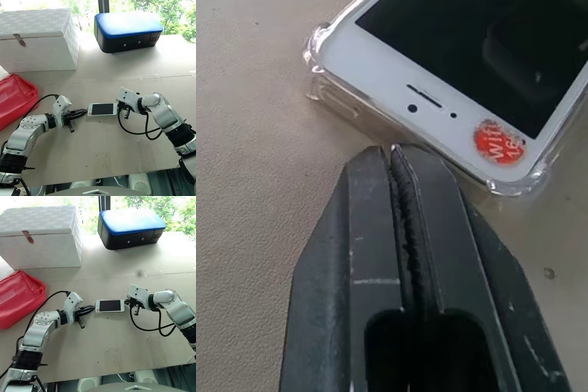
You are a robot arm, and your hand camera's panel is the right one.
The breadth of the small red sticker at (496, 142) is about 1.1 centimetres.
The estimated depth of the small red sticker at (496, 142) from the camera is 10.3 centimetres.
